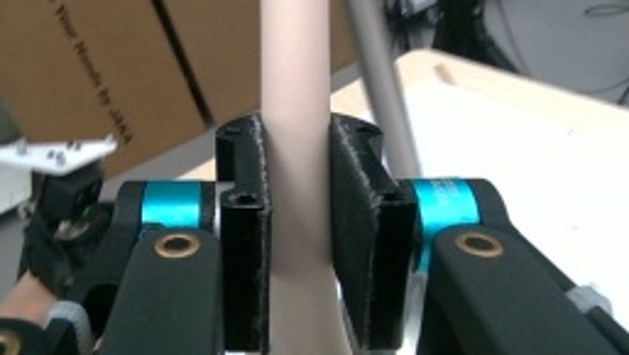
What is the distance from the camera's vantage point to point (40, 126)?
1792 mm

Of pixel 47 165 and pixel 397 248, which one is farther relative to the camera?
pixel 47 165

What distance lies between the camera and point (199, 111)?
6.888 ft

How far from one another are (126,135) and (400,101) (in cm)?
184.1

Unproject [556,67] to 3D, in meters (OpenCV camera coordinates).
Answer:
(0.788, -0.367, 1.850)

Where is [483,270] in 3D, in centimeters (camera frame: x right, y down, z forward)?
(2.0, 1.1, 6.7)

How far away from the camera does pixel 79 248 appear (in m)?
0.350

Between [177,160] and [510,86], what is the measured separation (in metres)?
1.564

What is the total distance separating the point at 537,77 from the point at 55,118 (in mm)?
1664

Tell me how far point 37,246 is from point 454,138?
0.395 meters

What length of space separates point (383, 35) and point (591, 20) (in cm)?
204.7

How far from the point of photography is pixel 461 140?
0.543 meters

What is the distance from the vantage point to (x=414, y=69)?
0.721 meters

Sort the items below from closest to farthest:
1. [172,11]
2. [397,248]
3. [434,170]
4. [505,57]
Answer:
[397,248]
[434,170]
[505,57]
[172,11]

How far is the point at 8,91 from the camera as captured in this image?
1.692 m

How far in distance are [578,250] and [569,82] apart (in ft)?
5.013

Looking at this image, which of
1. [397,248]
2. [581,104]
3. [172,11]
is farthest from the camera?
[172,11]

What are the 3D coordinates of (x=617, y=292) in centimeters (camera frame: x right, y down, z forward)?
(19.0, 7.2, 37.1)

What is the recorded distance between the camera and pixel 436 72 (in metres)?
0.702

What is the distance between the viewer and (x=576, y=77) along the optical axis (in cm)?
177.6

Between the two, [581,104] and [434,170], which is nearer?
[434,170]

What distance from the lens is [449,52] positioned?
1562 millimetres

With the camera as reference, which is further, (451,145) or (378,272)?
(451,145)
